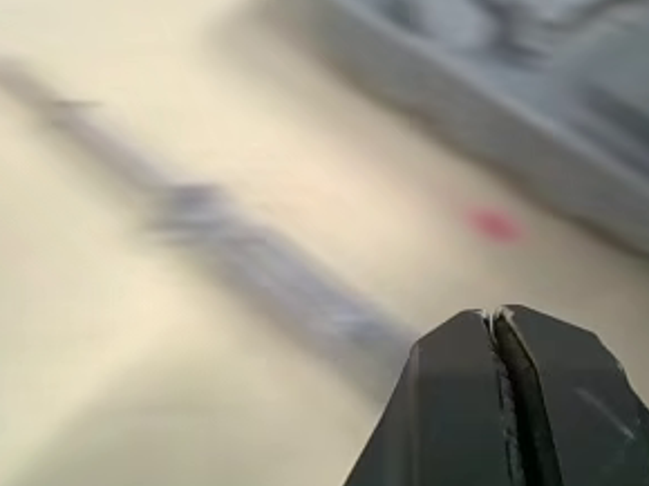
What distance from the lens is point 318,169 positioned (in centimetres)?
19.6

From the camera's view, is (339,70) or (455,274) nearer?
(455,274)

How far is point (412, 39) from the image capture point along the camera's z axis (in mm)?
204

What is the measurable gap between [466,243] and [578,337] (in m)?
0.105

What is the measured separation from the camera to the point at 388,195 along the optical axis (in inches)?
7.63

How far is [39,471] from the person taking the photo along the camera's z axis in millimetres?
146

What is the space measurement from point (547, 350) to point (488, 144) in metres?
0.124

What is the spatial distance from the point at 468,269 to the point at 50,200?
0.280 ft

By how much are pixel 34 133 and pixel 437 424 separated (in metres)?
0.146

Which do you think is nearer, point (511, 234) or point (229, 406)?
point (229, 406)

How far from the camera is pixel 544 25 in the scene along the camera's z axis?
224mm

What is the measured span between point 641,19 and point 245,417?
0.157 metres

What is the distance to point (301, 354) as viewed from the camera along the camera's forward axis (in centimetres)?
16.5

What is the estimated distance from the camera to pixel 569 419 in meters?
0.070

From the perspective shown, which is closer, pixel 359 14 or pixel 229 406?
pixel 229 406

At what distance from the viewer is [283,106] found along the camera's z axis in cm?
20.7

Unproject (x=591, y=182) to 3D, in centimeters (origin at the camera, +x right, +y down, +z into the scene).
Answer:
(5.8, -1.3, 18.5)

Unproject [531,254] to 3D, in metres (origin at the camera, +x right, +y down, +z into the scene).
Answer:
(0.045, 0.003, 0.188)

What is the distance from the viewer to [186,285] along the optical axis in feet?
0.565

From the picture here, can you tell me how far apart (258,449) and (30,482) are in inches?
1.42

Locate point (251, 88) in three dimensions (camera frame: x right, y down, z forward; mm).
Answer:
(-16, -36, 210)
